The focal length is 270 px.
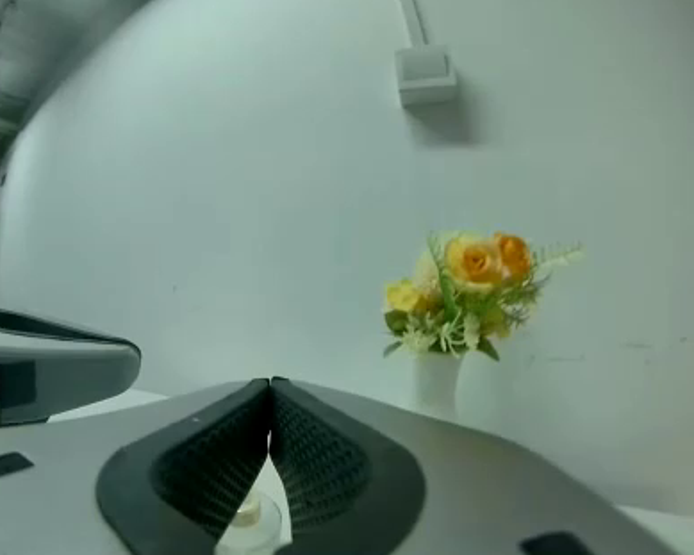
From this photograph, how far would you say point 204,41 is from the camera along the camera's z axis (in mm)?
483

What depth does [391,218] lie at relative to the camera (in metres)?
0.398

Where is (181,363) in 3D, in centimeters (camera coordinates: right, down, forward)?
(-33.9, 19.4, 49.3)

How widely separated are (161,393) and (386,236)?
0.589 meters

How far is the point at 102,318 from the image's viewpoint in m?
0.572

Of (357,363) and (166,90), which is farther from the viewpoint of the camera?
(166,90)

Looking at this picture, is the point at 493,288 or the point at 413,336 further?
the point at 413,336

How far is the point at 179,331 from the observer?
49.4 centimetres

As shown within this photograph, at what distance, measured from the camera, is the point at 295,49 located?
426mm

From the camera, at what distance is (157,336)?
51.1 cm

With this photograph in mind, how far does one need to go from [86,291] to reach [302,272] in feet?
2.482

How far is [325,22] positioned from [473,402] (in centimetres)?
71.5

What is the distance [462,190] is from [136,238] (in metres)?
0.708

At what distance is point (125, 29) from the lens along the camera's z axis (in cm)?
59.2

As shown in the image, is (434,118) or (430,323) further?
(434,118)

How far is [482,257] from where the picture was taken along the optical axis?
0.184 m

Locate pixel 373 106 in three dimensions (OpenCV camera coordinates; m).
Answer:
(0.056, -0.277, 0.398)
